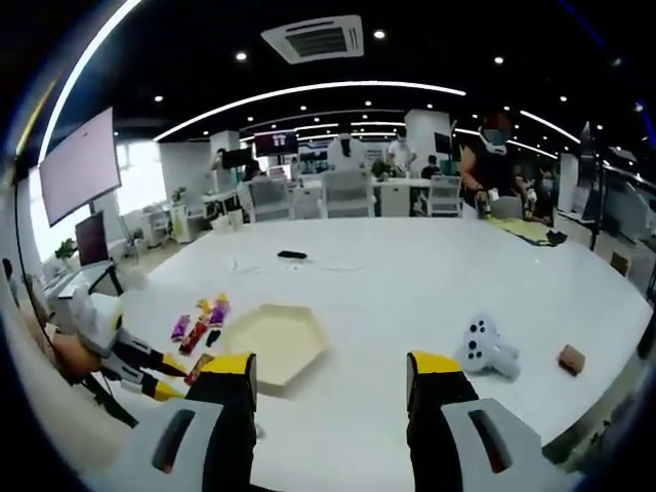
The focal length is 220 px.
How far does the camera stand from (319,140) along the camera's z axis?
4.91 meters

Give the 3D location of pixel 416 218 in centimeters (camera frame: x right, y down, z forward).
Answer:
(47.0, -19.6, 112.8)

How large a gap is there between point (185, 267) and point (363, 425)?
34.05 inches

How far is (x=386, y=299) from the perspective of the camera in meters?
0.51

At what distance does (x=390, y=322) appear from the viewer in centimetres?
43.3

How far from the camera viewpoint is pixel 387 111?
470.0 centimetres

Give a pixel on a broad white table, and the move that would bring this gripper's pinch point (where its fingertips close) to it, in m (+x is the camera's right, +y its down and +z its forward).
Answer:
[410,296], offset (0.185, 0.051, 0.381)

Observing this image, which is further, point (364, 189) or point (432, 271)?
point (364, 189)

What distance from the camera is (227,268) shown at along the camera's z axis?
0.72m

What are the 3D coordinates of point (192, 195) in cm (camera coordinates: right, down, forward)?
(-256.6, -108.5, 329.1)

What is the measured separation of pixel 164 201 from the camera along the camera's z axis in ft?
12.73

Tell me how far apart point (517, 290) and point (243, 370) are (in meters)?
0.69

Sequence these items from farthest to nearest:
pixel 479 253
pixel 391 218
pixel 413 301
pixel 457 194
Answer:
pixel 457 194, pixel 391 218, pixel 479 253, pixel 413 301

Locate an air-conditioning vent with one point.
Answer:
(314, 39)

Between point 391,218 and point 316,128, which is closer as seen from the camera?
point 391,218

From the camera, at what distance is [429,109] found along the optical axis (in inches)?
171.00

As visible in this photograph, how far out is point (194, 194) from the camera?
3.32 metres

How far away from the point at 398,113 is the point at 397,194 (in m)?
3.75

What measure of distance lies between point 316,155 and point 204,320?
5024 mm
